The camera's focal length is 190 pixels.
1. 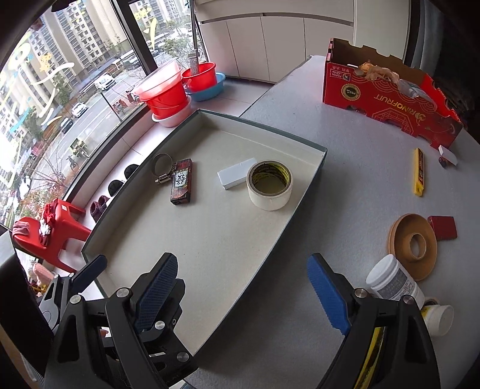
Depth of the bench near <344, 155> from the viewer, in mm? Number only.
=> 221
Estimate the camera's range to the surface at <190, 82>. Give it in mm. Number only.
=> 1112
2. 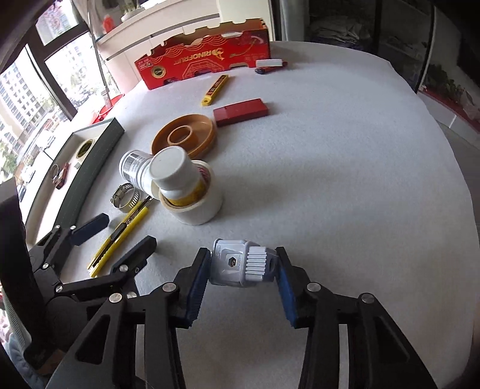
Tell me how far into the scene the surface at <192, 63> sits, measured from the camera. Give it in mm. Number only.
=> 286
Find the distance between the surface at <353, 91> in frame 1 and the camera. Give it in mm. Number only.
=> 223
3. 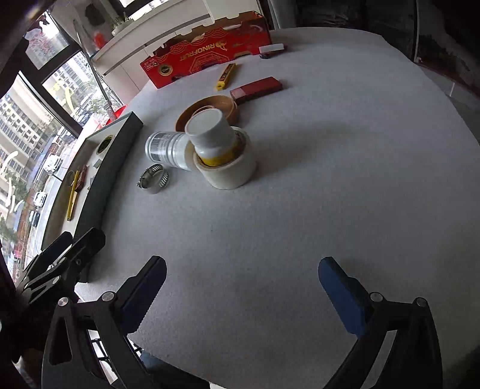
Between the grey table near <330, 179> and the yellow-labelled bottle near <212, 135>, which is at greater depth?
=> grey table
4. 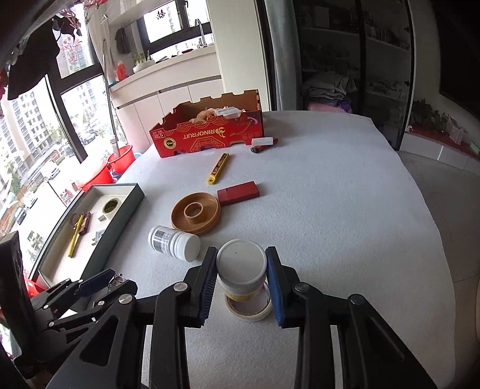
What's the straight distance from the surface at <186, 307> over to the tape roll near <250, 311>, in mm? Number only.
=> 145
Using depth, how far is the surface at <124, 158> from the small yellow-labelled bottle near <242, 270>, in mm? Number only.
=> 1657
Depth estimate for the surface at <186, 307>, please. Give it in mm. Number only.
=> 68
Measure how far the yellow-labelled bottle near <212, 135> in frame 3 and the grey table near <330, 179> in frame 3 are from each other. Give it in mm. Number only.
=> 102
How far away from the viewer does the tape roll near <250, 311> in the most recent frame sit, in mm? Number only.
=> 185
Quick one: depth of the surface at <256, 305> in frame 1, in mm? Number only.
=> 162
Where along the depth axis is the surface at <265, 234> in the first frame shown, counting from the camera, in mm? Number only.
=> 189
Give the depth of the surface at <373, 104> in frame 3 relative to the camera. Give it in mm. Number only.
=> 163
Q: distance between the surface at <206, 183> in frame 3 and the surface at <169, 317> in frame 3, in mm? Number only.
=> 131
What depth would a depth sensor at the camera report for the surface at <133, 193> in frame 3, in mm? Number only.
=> 207
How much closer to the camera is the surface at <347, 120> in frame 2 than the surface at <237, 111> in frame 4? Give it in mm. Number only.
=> 240
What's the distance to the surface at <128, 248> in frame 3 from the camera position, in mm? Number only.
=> 174
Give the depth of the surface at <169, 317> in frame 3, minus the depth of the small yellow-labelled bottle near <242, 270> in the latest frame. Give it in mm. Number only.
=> 26
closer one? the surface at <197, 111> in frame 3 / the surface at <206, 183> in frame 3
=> surface at <206, 183> in frame 3
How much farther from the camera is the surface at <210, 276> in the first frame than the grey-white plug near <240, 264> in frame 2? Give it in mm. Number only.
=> 75
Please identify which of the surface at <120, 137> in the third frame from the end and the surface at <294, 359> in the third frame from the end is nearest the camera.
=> surface at <294, 359> in the third frame from the end
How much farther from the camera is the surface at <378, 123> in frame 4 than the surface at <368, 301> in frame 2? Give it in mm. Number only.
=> 994
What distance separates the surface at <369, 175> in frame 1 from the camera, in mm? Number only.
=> 201
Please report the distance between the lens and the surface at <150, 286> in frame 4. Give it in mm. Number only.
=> 220
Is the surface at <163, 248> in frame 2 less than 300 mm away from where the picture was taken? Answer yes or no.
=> Yes.
